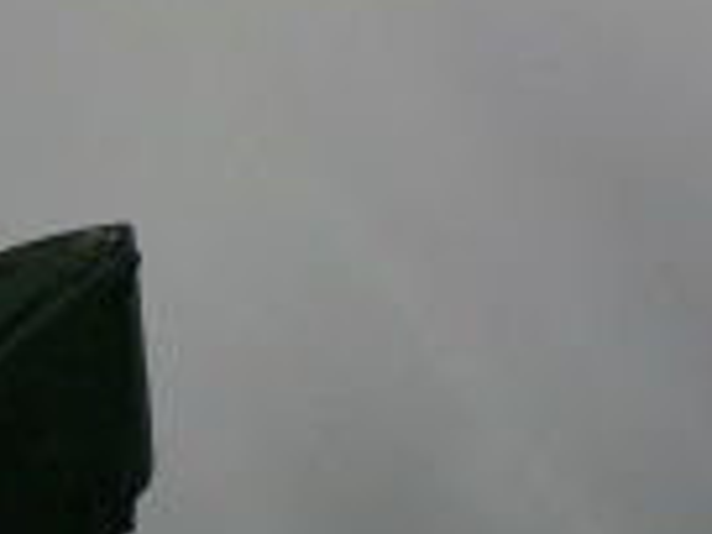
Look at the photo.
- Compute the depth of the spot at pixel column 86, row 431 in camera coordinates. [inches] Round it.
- 3 inches
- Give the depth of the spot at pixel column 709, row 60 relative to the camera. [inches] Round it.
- 7 inches
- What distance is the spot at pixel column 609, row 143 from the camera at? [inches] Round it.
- 7 inches
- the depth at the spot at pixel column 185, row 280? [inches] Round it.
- 7 inches
